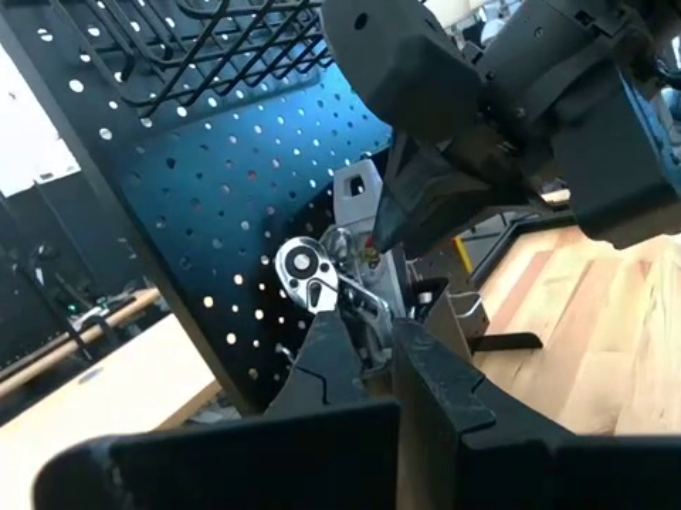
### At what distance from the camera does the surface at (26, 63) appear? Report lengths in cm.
Around 22 centimetres.

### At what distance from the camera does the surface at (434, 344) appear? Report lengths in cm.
Around 9 centimetres.

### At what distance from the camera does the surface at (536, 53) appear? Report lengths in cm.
Around 18 centimetres.

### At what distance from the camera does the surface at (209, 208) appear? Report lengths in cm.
Around 28 centimetres.

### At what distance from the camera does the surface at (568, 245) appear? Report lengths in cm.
Around 66 centimetres.

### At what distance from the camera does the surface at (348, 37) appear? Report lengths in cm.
Around 17 centimetres.

